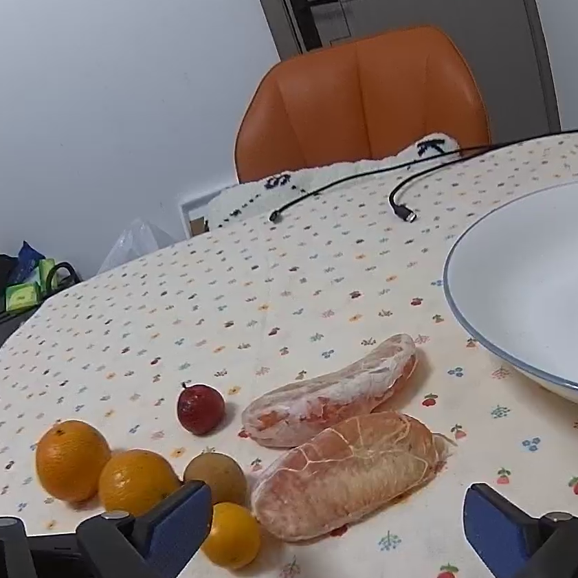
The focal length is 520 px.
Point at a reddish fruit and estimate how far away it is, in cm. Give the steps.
Position in the image: (201, 407)
Opposite edges: (200, 384), (200, 434)
Apparent size = 434 − 384 = 50 px
Real size ≈ 2.5 cm
Distance = focal length × real size ÷ apparent size = 520 × 2.5 ÷ 50 = 26.0 cm
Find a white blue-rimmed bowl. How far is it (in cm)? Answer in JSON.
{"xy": [526, 273], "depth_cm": 25.9}
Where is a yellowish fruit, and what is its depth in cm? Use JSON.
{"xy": [231, 543], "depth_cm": 17.2}
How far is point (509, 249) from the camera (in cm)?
26.4
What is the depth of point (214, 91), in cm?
149.8
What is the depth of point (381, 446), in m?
0.191
